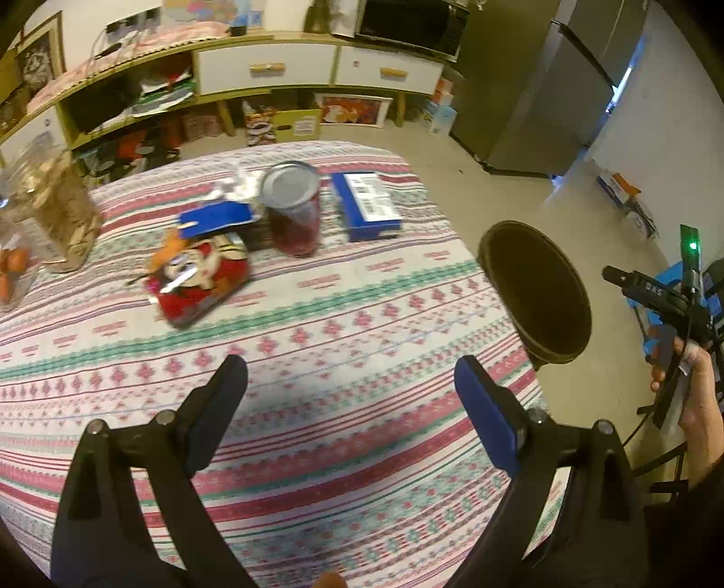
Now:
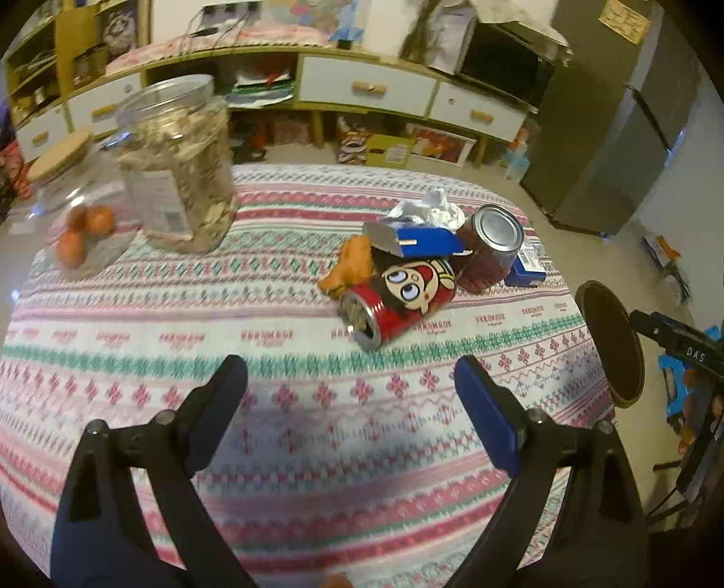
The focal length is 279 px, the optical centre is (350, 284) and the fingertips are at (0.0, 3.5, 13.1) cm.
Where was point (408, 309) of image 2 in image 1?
[187, 288]
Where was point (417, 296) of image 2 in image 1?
[195, 273]
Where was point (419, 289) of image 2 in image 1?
[198, 266]
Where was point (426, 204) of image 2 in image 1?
[233, 179]
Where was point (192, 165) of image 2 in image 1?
[48, 207]
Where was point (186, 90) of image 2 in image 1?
[33, 151]
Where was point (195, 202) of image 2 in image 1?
[59, 232]
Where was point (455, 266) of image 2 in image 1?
[259, 234]
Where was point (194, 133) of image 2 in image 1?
[45, 182]
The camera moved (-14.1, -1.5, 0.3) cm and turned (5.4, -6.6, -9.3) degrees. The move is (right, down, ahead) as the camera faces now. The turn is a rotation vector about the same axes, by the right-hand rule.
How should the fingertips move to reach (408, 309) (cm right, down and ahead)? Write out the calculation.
In image 1: (187, 288)
Lens distortion: too large to triangulate
Estimated depth ≈ 19.1 cm
Right of the camera ≈ 4.1 cm
Down from the camera ≈ 1.8 cm
From the fingertips = (right, down, depth) - fingertips = (4.1, 1.8, 19.1) - (0.0, 3.5, 13.1) = (4.1, -1.7, 6.0) cm
Is that point where the fingertips would close? no
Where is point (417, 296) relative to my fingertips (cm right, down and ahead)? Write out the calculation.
In image 1: (195, 273)
Lens distortion: too large to triangulate
Estimated depth ≈ 19.5 cm
Right of the camera = (x - centre x) · depth / focal length = (417 - 350) · 19.5 / 279 = 4.7 cm
Down from the camera = (y - centre y) · depth / focal length = (296 - 284) · 19.5 / 279 = 0.8 cm
From the fingertips = (right, down, depth) - fingertips = (4.7, 0.8, 19.5) - (0.0, 3.5, 13.1) = (4.7, -2.7, 6.4) cm
Is that point where the fingertips would close? no
